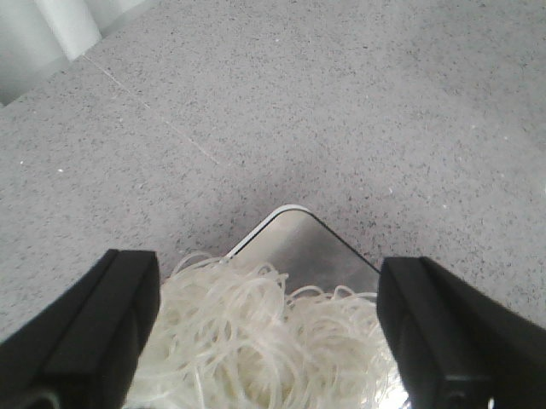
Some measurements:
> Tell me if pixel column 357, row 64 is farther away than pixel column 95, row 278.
Yes
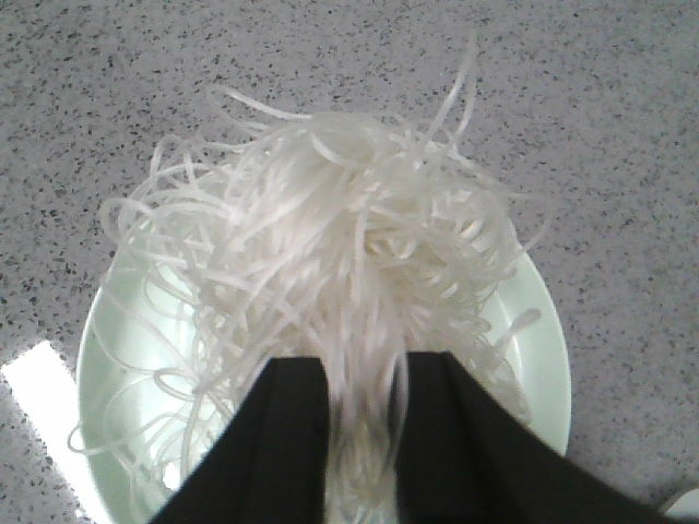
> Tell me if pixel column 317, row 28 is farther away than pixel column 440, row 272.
Yes
